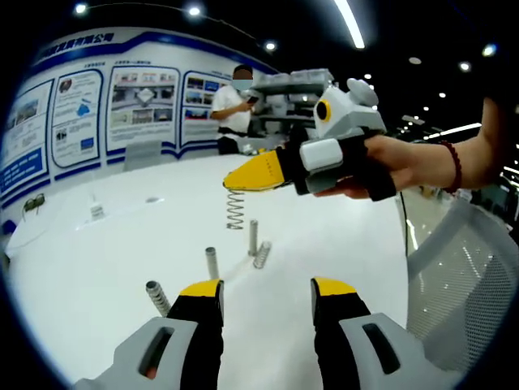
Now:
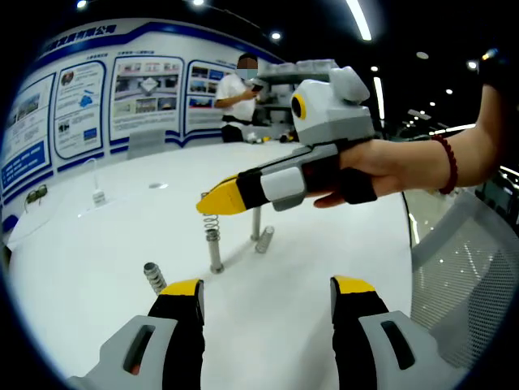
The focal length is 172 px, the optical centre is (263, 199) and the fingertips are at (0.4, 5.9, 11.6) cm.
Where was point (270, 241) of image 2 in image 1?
[267, 256]
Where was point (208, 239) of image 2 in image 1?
[206, 256]
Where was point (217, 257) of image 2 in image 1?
[216, 274]
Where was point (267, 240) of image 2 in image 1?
[264, 255]
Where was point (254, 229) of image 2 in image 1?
[251, 245]
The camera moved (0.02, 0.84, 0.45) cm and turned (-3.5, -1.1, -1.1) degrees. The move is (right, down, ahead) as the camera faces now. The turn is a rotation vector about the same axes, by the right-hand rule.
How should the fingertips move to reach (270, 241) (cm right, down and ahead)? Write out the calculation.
Match in image 1: (267, 256)
Lens distortion: small
Corrected for the turn = (267, 256) rotated by (3.5, 1.1, 1.1) degrees = (269, 245)
Disparity in y = 245 - 241 = 4 px, too small to triangulate
Depth by eye ~ 25.4 cm
Right of the camera ~ 1.0 cm
Down from the camera ~ 6.4 cm
Offset = (right, down, depth) - fingertips = (1.0, 6.4, 25.4) - (0.4, 5.9, 11.6) = (0.6, 0.5, 13.8) cm
Between the fingers? no
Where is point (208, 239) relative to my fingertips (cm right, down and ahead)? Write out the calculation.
Match in image 1: (206, 256)
Lens distortion: small
Corrected for the turn = (206, 256) rotated by (3.5, 1.1, 1.1) degrees = (210, 243)
Disparity in y = 243 - 239 = 4 px, too small to triangulate
Depth by eye ~ 17.0 cm
Right of the camera ~ -5.9 cm
Down from the camera ~ 4.2 cm
Offset = (right, down, depth) - fingertips = (-5.9, 4.2, 17.0) - (0.4, 5.9, 11.6) = (-6.3, -1.7, 5.4) cm
Between the fingers? no
